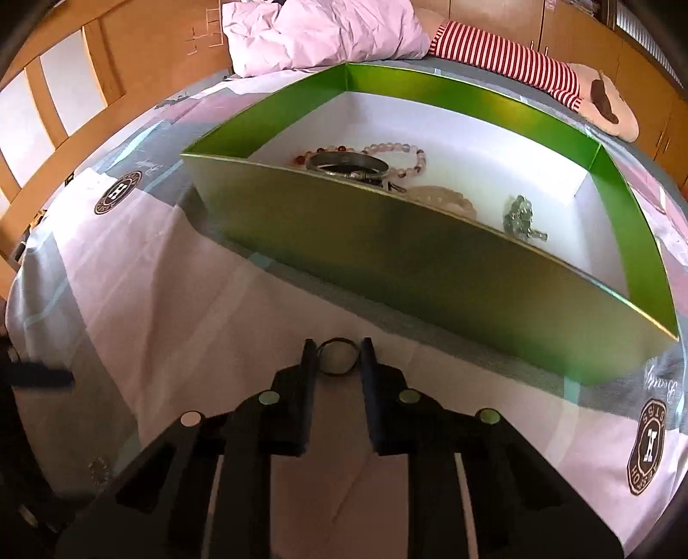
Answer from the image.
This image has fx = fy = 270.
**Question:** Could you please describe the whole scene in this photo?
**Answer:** A black two-fingered gripper is at a small ring on a bed covered with a pink and grey patterned sheet. Just beyond it is an open green box with a white interior, holding bracelets and a small green item. A pink pillow or bedding, a red-and-white striped item and wooden furniture are in the background.

**Question:** Of the point @ (x=171, y=301) and pixel (x=314, y=214), which is a longer way from the camera?
**Answer:** point @ (x=171, y=301)

**Question:** I'd like the distance from the camera to the green charm @ (x=520, y=219). Report lengths in centimeters. Just the number.
**Answer:** 15.9

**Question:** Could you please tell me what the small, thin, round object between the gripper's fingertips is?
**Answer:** A ring

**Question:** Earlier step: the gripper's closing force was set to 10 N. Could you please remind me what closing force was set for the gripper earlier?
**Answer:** 10 N

